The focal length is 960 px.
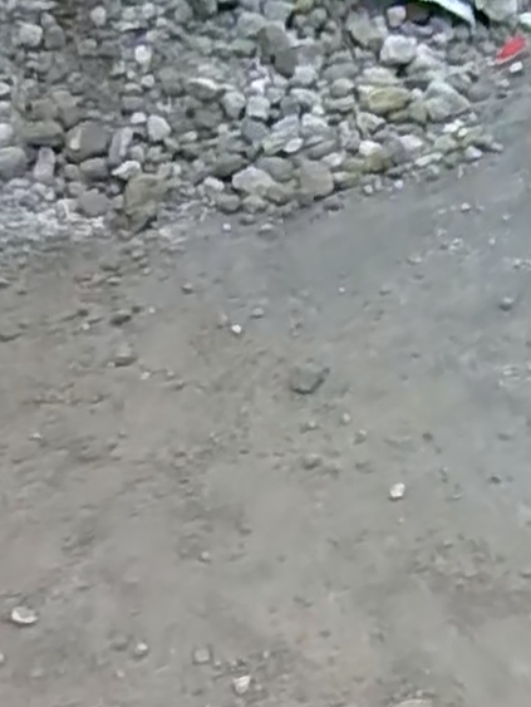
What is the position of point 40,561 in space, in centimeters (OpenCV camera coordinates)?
(-38.1, 35.5, 165.6)

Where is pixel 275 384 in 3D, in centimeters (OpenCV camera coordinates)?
(2.1, 6.4, 196.5)

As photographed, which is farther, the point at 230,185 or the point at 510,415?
the point at 230,185

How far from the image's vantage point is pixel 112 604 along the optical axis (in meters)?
1.639

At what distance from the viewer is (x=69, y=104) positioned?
279.4 cm

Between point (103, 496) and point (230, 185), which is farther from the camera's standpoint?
point (230, 185)

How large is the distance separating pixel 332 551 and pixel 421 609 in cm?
19.4

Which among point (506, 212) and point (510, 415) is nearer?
point (510, 415)

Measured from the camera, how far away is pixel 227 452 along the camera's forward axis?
1.839 m

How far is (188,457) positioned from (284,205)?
96.5 centimetres

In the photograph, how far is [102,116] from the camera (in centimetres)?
278.7

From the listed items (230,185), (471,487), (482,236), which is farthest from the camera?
(230,185)

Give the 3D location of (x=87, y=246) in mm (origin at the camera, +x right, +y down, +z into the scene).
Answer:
(-442, -265, 2451)

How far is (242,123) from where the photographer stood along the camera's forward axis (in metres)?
2.780

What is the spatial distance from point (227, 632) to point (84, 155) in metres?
1.571

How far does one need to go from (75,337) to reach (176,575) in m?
0.763

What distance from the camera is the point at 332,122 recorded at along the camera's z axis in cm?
281.3

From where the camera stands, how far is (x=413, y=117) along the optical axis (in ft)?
9.368

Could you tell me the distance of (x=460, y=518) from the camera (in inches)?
63.27

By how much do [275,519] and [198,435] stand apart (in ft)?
0.958

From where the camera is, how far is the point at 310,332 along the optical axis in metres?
2.111

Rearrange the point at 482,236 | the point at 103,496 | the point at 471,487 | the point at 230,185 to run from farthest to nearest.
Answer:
the point at 230,185, the point at 482,236, the point at 103,496, the point at 471,487

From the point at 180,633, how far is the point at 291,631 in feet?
0.573
